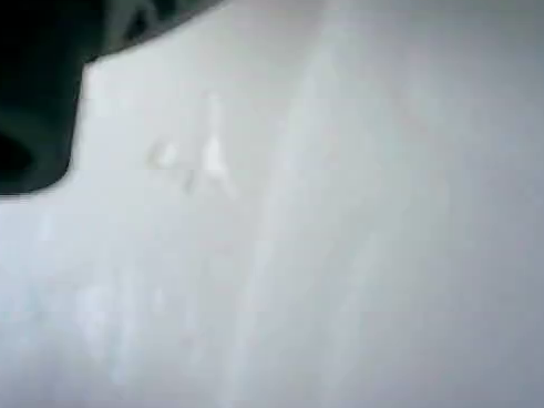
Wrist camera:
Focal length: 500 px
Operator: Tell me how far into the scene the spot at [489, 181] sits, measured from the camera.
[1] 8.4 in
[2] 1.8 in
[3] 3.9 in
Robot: [1] 8.4 in
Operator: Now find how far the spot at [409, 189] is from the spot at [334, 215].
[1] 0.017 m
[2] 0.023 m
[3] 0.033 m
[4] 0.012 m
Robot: [3] 0.033 m
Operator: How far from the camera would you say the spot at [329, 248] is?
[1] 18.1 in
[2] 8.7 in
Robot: [2] 8.7 in
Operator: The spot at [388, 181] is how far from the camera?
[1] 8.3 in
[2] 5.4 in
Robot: [1] 8.3 in
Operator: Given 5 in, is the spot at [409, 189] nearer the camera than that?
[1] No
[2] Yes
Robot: [1] No
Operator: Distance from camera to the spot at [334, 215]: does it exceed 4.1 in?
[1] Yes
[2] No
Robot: [1] Yes
